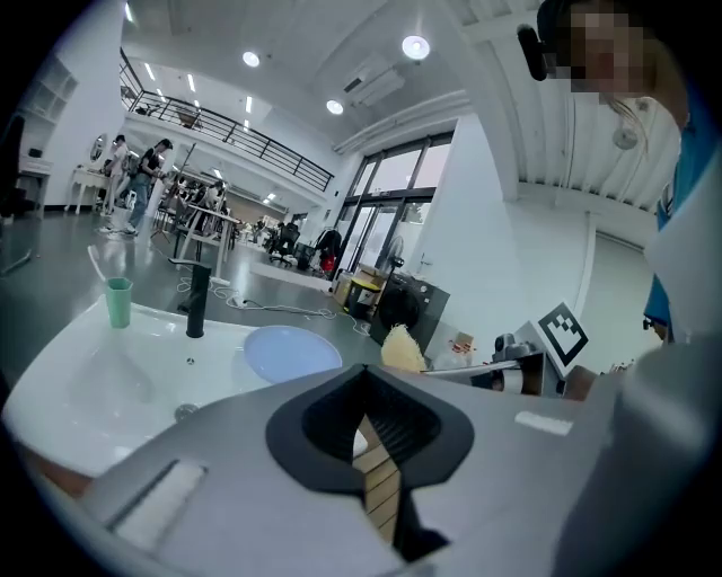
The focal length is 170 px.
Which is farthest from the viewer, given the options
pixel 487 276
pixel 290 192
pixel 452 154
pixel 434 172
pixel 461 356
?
pixel 290 192

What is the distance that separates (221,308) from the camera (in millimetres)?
1240

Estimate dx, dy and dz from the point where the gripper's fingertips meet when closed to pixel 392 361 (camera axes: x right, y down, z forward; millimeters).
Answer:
(21, 25, 56)

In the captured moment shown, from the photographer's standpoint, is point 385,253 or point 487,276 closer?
point 487,276

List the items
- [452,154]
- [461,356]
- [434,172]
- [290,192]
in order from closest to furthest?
[461,356]
[452,154]
[434,172]
[290,192]

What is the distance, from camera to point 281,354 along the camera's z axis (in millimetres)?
406

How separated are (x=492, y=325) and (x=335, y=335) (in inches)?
72.11

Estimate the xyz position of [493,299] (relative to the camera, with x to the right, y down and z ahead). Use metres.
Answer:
(1.575, 0.178, 1.781)

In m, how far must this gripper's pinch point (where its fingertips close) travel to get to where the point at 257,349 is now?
0.369

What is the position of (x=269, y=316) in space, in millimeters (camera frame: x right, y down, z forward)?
(-918, 307, 1524)

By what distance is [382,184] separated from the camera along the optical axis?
4.135 metres

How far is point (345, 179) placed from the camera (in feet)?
16.268

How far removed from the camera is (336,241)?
4401 mm

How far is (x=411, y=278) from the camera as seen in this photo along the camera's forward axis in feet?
6.041

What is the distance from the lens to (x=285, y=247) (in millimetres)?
4074

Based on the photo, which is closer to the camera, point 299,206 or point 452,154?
point 452,154

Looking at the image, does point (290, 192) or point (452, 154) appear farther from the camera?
point (290, 192)

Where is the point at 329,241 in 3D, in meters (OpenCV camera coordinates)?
(-0.873, -1.118, 4.326)

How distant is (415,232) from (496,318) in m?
2.114

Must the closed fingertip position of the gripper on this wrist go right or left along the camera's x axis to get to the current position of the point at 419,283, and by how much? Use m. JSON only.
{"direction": "right", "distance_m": 0.574}

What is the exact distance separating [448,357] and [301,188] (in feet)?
19.449

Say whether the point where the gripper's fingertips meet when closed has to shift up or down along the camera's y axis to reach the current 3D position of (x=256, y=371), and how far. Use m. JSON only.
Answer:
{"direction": "down", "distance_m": 0.126}

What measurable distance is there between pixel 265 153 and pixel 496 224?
6208 millimetres

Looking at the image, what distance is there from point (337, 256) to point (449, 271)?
2972mm

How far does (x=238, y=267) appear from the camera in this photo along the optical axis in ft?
7.953

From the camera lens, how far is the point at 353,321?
7.735 ft

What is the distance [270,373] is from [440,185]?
3348 millimetres
